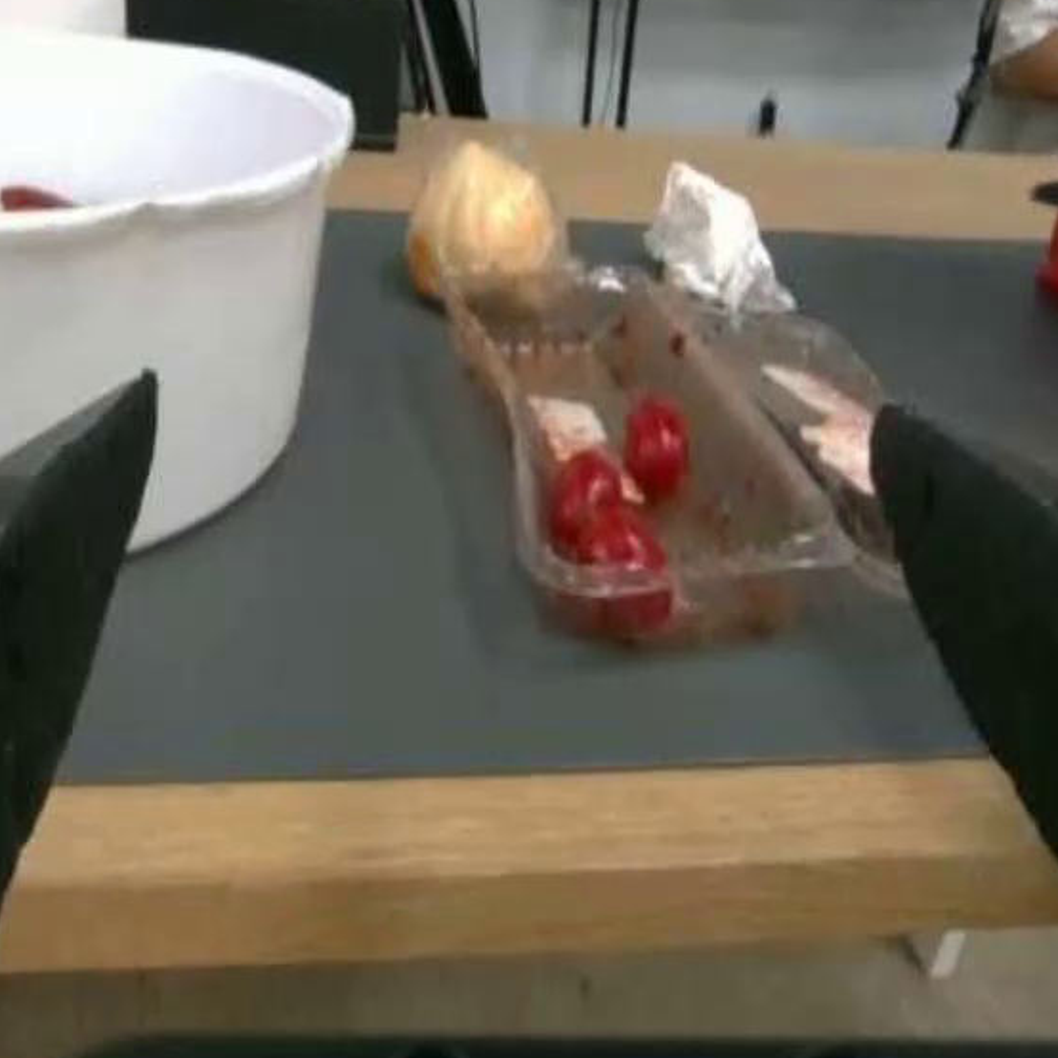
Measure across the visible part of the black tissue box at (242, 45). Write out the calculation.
Real span ≈ 19.4 cm
Edge pixels: (128, 35), (400, 60)
Span in the image = √((400 - 128)² + (60 - 35)²) = 273 px
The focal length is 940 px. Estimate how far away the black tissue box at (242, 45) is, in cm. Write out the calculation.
Distance from the camera = focal length × real span / span in the image = 940 × 19.4 / 273 = 66.8 cm
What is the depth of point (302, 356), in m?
0.34
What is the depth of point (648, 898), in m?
0.23
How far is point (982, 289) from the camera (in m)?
0.54
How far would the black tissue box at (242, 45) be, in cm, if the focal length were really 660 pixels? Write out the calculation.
Distance from the camera = focal length × real span / span in the image = 660 × 19.4 / 273 = 46.9 cm
